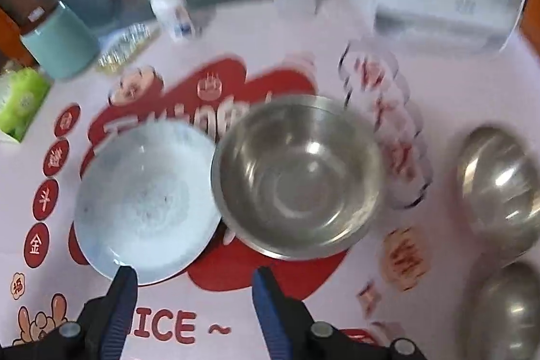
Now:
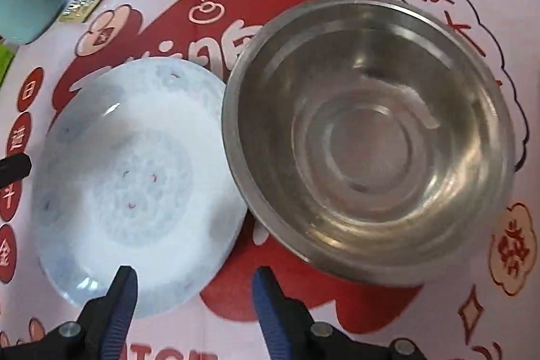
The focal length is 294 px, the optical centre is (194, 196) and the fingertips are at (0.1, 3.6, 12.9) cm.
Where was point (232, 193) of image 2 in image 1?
[213, 211]
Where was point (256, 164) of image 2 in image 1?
[228, 196]
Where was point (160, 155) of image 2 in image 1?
[170, 185]
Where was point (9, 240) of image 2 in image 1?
[42, 234]
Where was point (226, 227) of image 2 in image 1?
[207, 230]
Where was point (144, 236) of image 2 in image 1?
[155, 234]
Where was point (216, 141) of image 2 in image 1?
[206, 180]
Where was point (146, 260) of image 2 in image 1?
[154, 249]
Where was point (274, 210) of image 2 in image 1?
[238, 223]
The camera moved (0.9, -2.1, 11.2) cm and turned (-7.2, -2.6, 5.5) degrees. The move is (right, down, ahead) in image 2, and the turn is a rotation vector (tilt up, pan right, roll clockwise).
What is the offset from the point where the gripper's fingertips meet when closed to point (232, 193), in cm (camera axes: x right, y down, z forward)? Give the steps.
Same point in image 1: (213, 211)
Lens distortion: small
Corrected for the turn = (213, 211) rotated by (7.2, 2.6, -5.5) degrees = (226, 171)
Parallax in y = 171 - 193 = -22 px
Pixels from centre = 171 - 196 = -25 px
Depth = (focal length * move down - pixels from centre * move ahead) / parallax = (294 * (-2.1) - (-25) * 11.2) / (-22) = (-617.4 - (-280)) / (-22) = -337.4 / (-22) = 15.3 cm
Right of the camera = (x - centre x) * depth / focal length = (232 - 194) * 15.3 / 294 = 2.0 cm
Down from the camera = (y - centre y) * depth / focal length = (193 - 196) * 15.3 / 294 = -0.2 cm
Offset = (right, down, depth) - fingertips = (2.0, -0.2, 15.3) - (0.1, 3.6, 12.9) = (1.9, -3.8, 2.4) cm
Between the fingers? no
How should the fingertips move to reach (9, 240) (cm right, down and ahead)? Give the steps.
Same point in image 1: (42, 234)
Lens distortion: too large to triangulate
Depth ≈ 26.6 cm
Right of the camera ≈ -19.6 cm
Down from the camera ≈ 4.6 cm
Offset = (right, down, depth) - fingertips = (-19.6, 4.6, 26.6) - (0.1, 3.6, 12.9) = (-19.7, 1.0, 13.7) cm
Between the fingers? no
